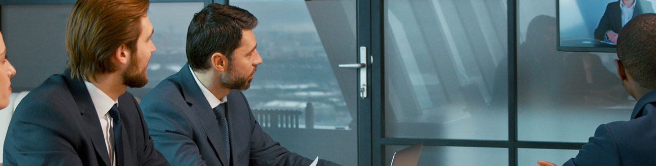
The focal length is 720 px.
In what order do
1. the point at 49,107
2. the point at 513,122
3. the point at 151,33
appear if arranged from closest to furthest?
the point at 49,107 → the point at 151,33 → the point at 513,122

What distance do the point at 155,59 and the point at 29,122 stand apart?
8.72 feet

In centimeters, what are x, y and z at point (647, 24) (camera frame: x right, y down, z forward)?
(69, -13, 159)

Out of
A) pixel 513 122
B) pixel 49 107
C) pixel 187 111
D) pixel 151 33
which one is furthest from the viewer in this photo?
pixel 513 122

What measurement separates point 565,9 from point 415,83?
3.09 ft

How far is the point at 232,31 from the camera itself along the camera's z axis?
7.17 ft

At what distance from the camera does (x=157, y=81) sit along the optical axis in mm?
4013

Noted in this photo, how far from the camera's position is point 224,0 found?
3876 mm

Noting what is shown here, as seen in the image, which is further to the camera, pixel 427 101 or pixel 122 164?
pixel 427 101

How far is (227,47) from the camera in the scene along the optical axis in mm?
2188

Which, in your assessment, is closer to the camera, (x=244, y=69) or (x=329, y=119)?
(x=244, y=69)

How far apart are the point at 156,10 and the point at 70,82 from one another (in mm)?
2492

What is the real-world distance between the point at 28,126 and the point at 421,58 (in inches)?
103

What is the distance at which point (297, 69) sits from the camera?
3.89m

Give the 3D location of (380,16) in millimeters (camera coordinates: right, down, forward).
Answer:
(273, -344, 3759)

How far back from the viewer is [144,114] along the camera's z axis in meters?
2.05

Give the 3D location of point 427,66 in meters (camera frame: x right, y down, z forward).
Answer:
(0.52, -0.08, 3.77)

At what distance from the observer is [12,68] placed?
135 cm

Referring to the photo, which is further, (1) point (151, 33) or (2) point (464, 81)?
(2) point (464, 81)

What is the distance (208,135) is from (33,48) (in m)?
2.51

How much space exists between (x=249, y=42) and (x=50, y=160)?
95cm

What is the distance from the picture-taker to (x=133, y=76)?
5.42ft

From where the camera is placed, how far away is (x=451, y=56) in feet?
12.3
